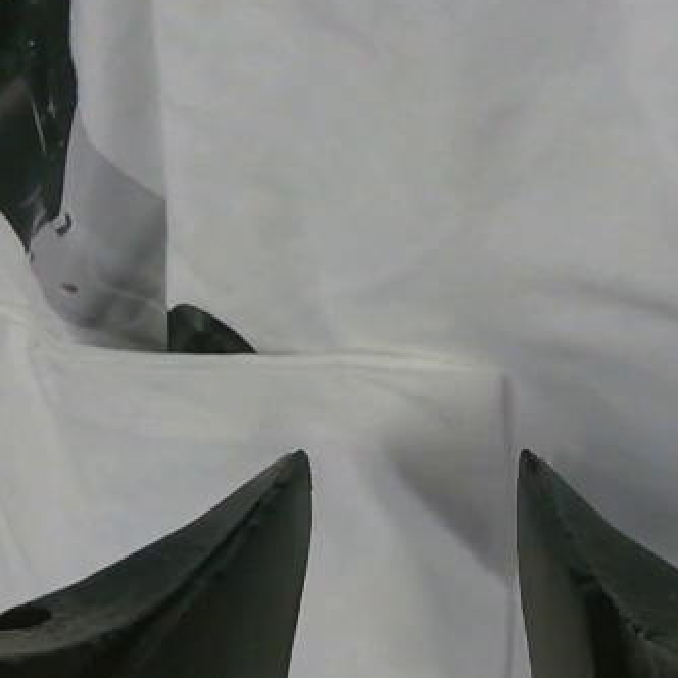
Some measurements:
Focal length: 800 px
- What's the spacing between the jaw tips and the cloth at pixel (670,190) in inches?
- roughly 2.7 inches
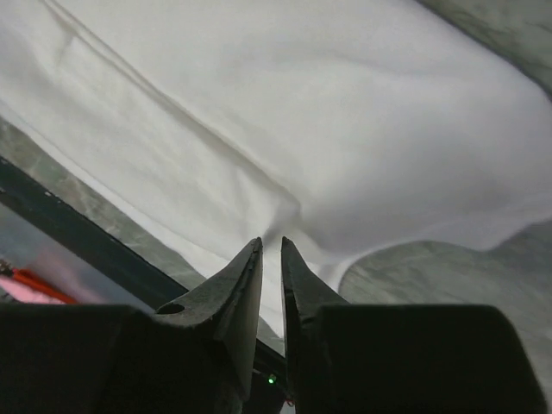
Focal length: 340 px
- What's the spacing between the jaw tips and the white cloth at pixel (348,127) in inches?
- roughly 2.4 inches
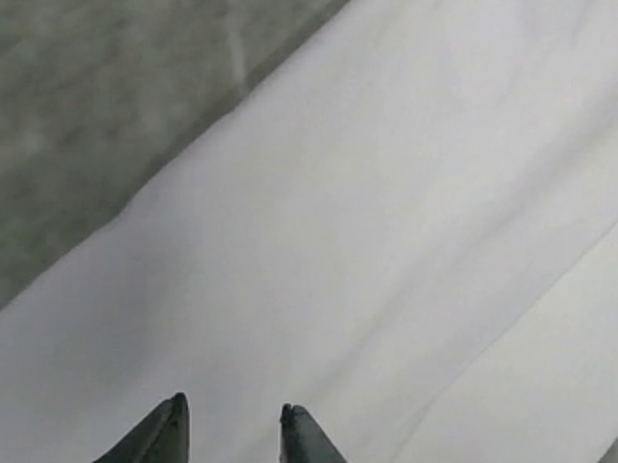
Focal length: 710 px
- What's the spacing between the jaw tips and the white cloth at pixel (559,127) in inches?
- roughly 7.8 inches
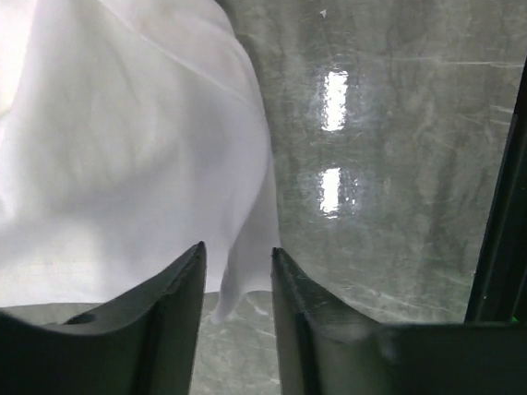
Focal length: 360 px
- What's the spacing between the jaw tips and the cloth at pixel (115,140) in inches?
- roughly 2.6 inches
